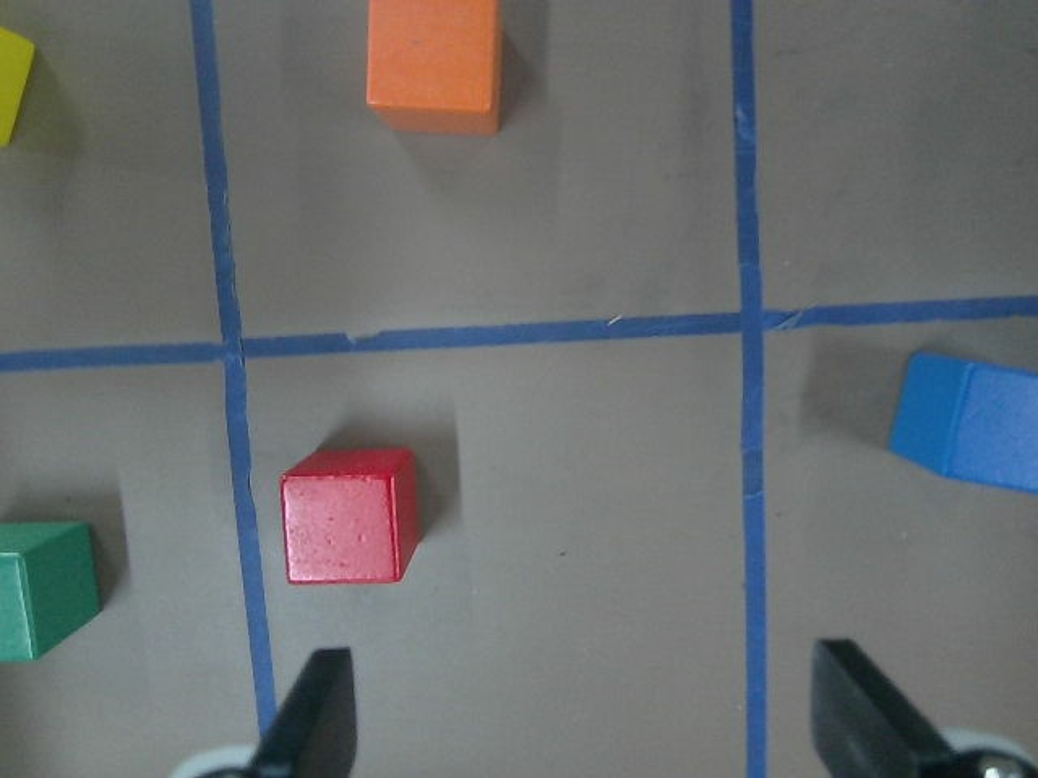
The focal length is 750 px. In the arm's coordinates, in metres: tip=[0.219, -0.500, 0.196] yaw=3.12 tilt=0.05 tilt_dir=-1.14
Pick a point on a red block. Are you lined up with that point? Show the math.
Red block: at (347, 501)
Spot straight below the gripper: (557, 479)
Gap right in the picture ≈ -0.089 m
Gap up in the picture ≈ 0.002 m
Picture right, in the arm's axes = (cos(yaw), sin(yaw)) = (cos(3.12), sin(3.12)) = (-1.000, 0.022)
Picture up, in the arm's axes = (-sin(yaw), cos(yaw)) = (-0.022, -1.000)
Move = gap right × picture right + gap up × picture up = -0.089 × (-1.000, 0.022) + 0.002 × (-0.022, -1.000) = (0.089, -0.004) m
Target = tip + move = (0.219, -0.500) + (0.089, -0.004) = (0.308, -0.504) m
Length of the move = √(0.089² + (-0.004)²) = 0.089 m
Lined up (within 0.02 m)? 0.089 ≥ 0.02, so no
